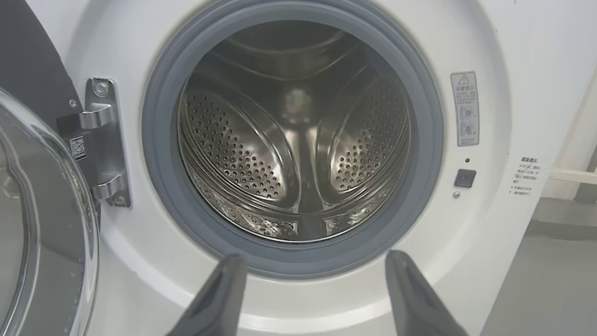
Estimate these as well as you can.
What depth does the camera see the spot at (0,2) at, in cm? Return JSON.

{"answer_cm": 23.0}

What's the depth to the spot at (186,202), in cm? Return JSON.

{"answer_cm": 41.1}

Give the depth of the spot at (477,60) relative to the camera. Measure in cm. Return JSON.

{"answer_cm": 34.6}

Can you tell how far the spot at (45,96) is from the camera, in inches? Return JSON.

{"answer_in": 10.9}

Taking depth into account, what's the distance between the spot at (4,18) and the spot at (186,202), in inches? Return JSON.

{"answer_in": 8.9}

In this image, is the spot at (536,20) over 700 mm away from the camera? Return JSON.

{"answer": false}

